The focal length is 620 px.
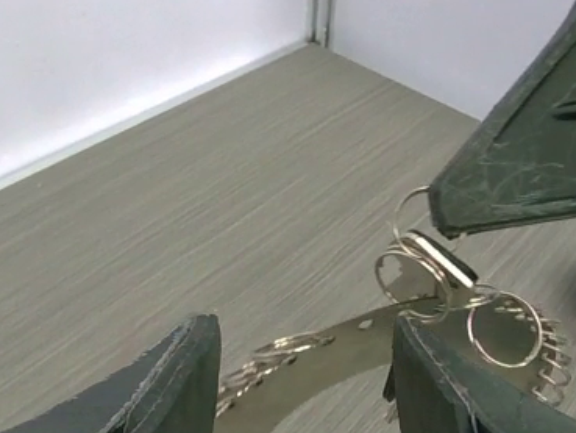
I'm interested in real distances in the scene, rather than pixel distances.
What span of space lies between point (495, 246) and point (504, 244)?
0.010 m

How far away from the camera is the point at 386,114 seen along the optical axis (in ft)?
2.434

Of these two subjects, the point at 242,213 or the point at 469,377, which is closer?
the point at 469,377

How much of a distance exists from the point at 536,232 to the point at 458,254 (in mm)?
91

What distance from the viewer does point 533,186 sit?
137 millimetres

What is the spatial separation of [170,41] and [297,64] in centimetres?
17.5

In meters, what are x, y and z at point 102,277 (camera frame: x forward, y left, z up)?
(0.531, 0.158, -0.053)

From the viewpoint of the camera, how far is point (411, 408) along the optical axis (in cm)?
12.1

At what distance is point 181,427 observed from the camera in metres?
0.104

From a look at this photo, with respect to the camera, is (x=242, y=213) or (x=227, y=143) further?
(x=227, y=143)

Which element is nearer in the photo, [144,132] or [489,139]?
[489,139]

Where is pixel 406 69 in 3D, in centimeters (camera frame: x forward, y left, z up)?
(83.7, -16.1, 19.8)

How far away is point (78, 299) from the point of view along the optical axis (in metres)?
0.512

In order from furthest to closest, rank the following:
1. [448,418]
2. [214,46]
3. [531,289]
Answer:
1. [214,46]
2. [531,289]
3. [448,418]

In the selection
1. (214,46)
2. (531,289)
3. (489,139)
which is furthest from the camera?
(214,46)

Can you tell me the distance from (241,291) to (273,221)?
95 millimetres

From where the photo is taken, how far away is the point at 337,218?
23.54 inches

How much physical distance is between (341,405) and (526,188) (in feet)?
1.102

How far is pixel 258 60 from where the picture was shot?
83.4 cm

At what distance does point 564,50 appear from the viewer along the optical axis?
0.137 meters

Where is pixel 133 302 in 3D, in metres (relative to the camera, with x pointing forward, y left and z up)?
(0.510, 0.127, -0.071)

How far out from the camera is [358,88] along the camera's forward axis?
0.784 m

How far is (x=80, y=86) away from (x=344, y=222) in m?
0.317
